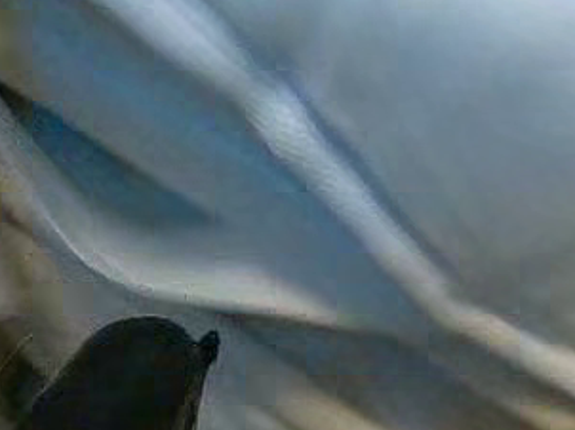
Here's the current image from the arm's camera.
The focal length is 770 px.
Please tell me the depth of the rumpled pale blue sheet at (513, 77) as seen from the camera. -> 9.6 centimetres
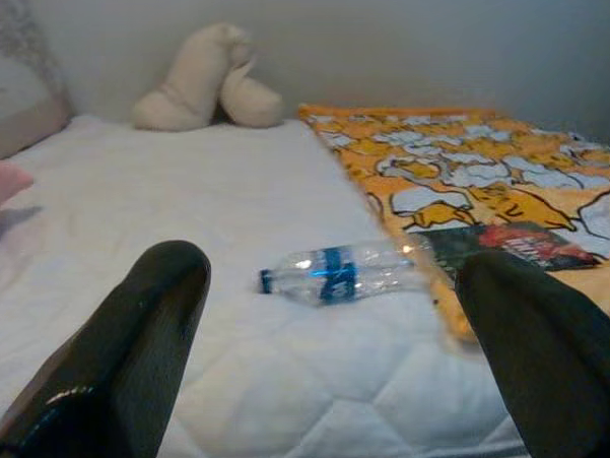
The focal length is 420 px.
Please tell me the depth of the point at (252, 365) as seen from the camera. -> 39.2 centimetres
